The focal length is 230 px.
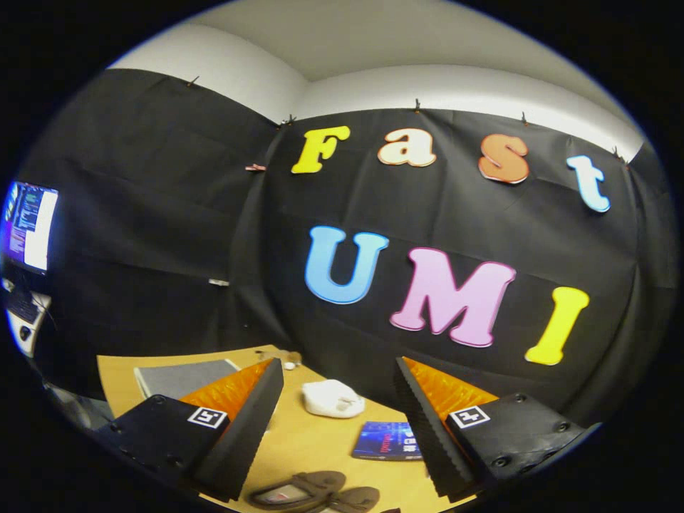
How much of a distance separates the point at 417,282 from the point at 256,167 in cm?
117.0

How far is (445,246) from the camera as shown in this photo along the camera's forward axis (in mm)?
724

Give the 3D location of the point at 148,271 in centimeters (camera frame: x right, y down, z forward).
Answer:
(-90.5, 6.9, 81.4)

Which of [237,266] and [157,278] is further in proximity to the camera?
[237,266]

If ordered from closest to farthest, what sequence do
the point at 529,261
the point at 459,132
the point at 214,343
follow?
1. the point at 529,261
2. the point at 459,132
3. the point at 214,343

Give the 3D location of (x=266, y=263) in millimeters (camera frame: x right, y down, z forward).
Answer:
(-380, 37, 1140)

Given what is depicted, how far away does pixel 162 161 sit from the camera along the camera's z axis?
793 millimetres

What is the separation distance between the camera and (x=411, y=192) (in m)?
0.813

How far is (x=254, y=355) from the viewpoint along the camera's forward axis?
855mm

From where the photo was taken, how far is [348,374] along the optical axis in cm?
82.1

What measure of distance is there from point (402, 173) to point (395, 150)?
0.476 feet

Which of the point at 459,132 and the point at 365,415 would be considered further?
the point at 459,132

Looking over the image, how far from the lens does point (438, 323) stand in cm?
69.4

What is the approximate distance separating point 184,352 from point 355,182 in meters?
1.285

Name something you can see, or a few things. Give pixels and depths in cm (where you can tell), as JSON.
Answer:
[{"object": "monitor", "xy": [28, 227]}, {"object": "dark blue flat packet", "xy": [387, 441]}, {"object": "grey mat", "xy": [186, 377], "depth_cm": 39.8}, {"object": "wooden table", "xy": [309, 441]}]

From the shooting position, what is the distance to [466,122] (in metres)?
0.721

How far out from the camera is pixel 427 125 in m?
0.810

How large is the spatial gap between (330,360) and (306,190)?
88.4cm
